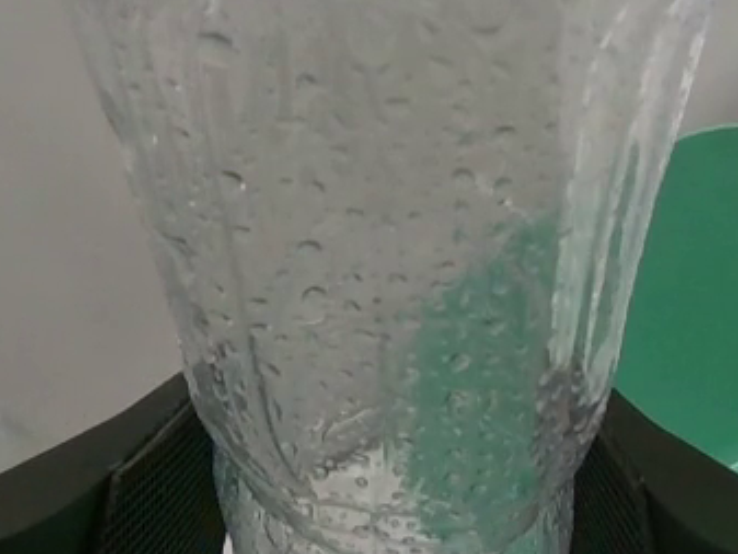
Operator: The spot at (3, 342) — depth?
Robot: 605 millimetres
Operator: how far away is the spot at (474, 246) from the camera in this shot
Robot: 85 millimetres
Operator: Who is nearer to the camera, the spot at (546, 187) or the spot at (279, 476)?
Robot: the spot at (546, 187)
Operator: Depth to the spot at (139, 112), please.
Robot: 83 millimetres
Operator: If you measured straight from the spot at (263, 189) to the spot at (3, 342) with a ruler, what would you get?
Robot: 578 millimetres
